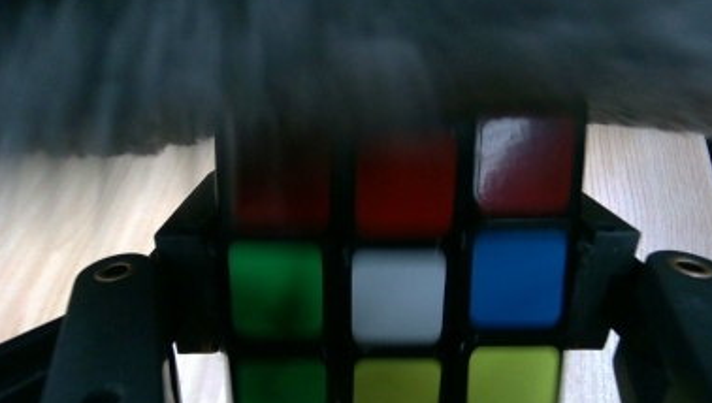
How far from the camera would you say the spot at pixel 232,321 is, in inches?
2.7 inches

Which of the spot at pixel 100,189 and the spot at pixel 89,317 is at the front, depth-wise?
the spot at pixel 89,317

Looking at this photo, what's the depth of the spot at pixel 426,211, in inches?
2.6 inches

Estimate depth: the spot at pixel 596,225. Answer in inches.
3.0 inches

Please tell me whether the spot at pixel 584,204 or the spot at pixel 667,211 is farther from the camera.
the spot at pixel 667,211

